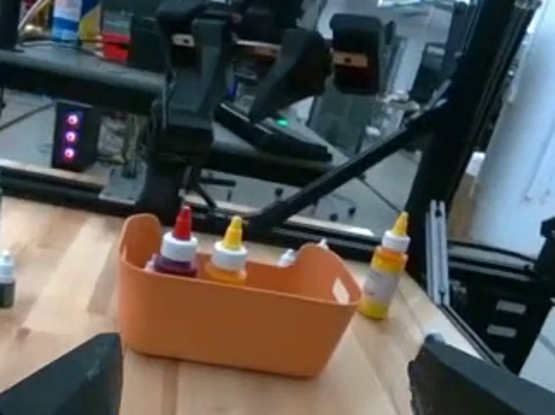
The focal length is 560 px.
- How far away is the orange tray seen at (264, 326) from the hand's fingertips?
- Roughly 35.1 cm.
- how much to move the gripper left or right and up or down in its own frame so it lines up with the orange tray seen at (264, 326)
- Right: 2.3 cm, down: 15.0 cm.
